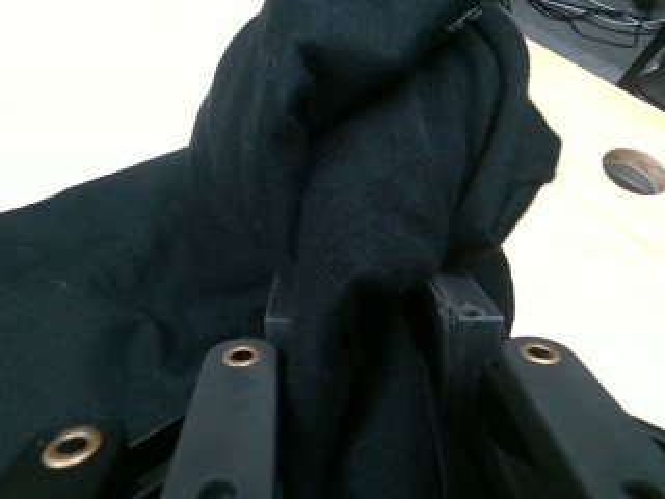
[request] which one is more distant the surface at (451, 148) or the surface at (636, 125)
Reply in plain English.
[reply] Out of the surface at (451, 148) and the surface at (636, 125), the one further from the camera is the surface at (636, 125).
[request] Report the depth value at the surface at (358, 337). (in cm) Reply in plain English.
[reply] The estimated depth of the surface at (358, 337) from the camera is 7.4 centimetres.
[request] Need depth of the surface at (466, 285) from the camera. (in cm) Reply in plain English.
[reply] In this image, the depth of the surface at (466, 285) is roughly 8.2 centimetres.
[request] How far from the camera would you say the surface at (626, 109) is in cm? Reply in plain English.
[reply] The estimated depth of the surface at (626, 109) from the camera is 39.6 centimetres.
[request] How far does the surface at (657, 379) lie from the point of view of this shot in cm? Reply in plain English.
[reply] The scene depth at the surface at (657, 379) is 26.3 centimetres.
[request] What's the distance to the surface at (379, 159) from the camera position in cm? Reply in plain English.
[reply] The scene depth at the surface at (379, 159) is 7.4 centimetres.
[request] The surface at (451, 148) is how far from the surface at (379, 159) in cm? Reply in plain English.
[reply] Measured in 3D, the distance from the surface at (379, 159) to the surface at (451, 148) is 1.4 centimetres.
